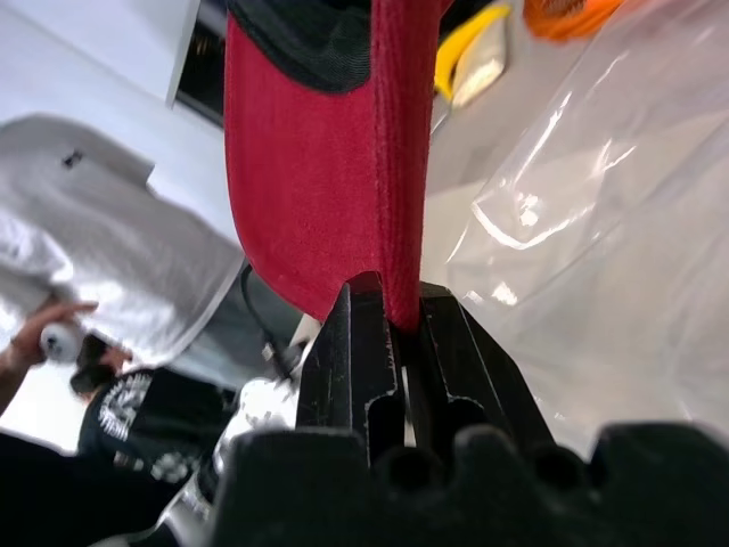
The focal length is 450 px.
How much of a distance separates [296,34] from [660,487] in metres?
0.19

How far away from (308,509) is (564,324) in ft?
0.99

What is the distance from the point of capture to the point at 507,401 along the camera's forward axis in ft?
0.21

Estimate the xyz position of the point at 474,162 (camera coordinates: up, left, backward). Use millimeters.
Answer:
(125, -129, -507)

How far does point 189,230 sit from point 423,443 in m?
1.07

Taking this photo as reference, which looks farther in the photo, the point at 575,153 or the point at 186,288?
the point at 186,288

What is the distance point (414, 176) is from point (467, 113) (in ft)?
1.83

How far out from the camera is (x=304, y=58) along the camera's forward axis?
18.3 centimetres

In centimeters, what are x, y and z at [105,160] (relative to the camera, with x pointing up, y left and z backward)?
(26.7, 60.3, -105.4)

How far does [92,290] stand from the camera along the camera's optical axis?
0.93 m

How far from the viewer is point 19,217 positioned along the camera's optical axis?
2.955ft

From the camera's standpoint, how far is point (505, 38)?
0.58 m

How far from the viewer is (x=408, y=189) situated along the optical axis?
6.6 cm

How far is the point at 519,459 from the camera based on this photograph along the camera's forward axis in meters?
0.06

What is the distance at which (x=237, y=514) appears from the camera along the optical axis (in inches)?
1.88

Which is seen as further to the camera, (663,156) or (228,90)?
(663,156)

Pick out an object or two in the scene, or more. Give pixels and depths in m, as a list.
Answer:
- red fabric (319, 172): 0.177 m
- white shirt (127, 250): 0.965 m

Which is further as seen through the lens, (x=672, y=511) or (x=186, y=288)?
(x=186, y=288)
